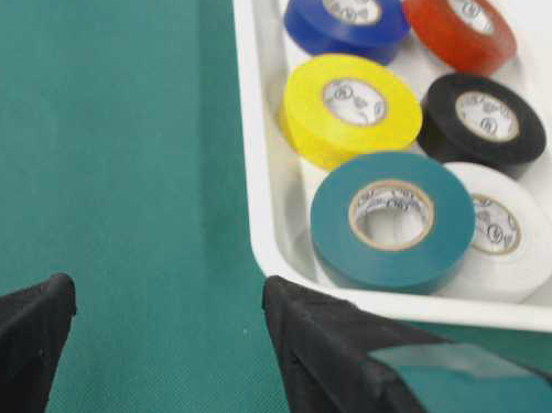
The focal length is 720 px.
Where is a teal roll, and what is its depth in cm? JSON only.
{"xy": [391, 218], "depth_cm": 35.1}
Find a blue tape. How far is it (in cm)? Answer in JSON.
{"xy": [321, 29], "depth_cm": 40.9}
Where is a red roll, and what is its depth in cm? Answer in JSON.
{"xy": [462, 29], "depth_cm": 41.2}
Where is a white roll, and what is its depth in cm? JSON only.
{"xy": [506, 264], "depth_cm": 33.3}
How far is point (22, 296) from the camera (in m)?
0.132
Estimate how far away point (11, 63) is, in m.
0.378
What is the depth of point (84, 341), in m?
0.294
